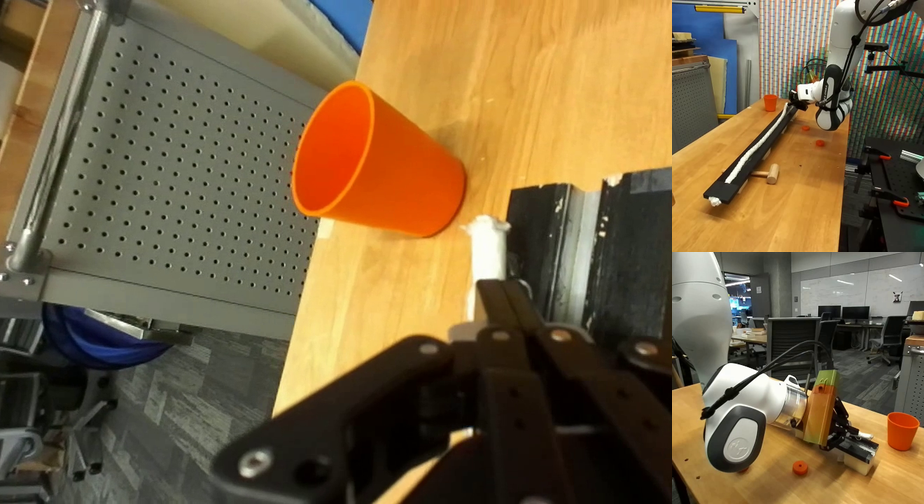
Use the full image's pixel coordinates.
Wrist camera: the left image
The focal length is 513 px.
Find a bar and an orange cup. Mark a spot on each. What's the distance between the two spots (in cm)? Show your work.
Bar: at (640, 260), depth ~ 16.1 cm
Orange cup: at (392, 164), depth ~ 26.7 cm
Gap across the image ~ 9.5 cm
Depth gap = 26.7 - 16.1 = 10.6 cm
Distance = sqrt(gap across the image**2 + depth gap**2) = sqrt(9.5**2 + 10.6**2) = 14.2 cm
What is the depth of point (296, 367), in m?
0.411
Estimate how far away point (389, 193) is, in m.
0.275
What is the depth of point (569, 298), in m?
0.178
